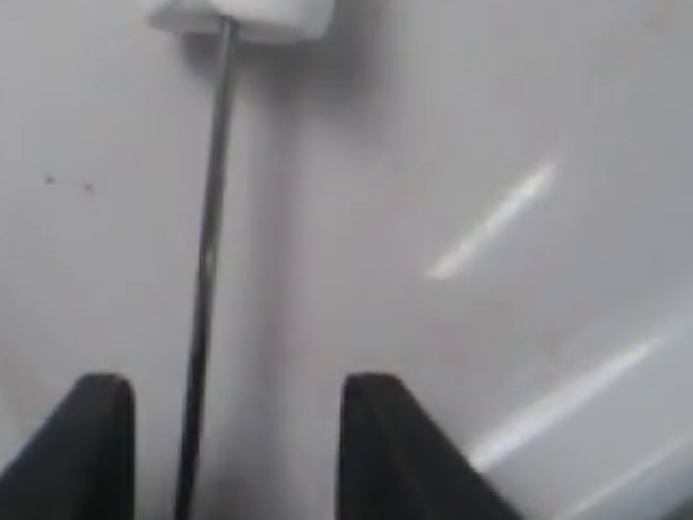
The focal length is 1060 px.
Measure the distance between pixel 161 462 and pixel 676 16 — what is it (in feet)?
0.28

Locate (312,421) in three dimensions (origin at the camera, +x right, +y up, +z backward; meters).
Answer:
(-0.004, -0.020, -0.136)

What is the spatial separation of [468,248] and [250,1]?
42 mm

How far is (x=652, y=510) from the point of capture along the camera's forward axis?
13.2cm

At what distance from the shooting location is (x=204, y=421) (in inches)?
5.36

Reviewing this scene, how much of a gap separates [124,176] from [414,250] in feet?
0.12

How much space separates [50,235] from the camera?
0.441 feet

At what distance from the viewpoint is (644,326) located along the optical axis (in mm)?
136

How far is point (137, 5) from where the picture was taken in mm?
133

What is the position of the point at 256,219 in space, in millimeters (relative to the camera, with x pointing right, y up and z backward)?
(-11, 5, -135)

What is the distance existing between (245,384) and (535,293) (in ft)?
0.12

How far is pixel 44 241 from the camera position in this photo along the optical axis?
134mm

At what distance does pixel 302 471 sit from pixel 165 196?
3.9 cm

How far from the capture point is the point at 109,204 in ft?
0.44

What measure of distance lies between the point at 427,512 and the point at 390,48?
6.5 cm

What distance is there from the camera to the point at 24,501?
87 mm

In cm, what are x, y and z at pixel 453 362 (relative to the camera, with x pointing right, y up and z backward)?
(1.3, -1.3, -13.7)

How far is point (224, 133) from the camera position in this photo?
0.13 m
